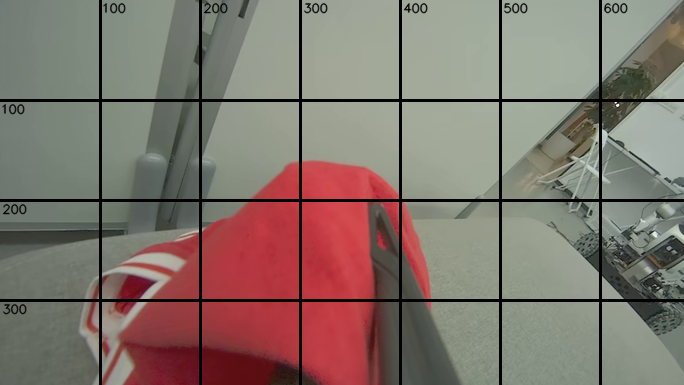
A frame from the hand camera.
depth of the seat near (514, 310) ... 426 millimeters
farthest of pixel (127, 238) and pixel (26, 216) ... pixel (26, 216)
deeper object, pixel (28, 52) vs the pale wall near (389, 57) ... the pale wall near (389, 57)
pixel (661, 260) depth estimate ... 1572 millimeters
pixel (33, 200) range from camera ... 443 millimeters
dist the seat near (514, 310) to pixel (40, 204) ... 719 millimeters
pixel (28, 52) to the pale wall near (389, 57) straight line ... 475 millimeters
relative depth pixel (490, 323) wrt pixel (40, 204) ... -75 millimeters
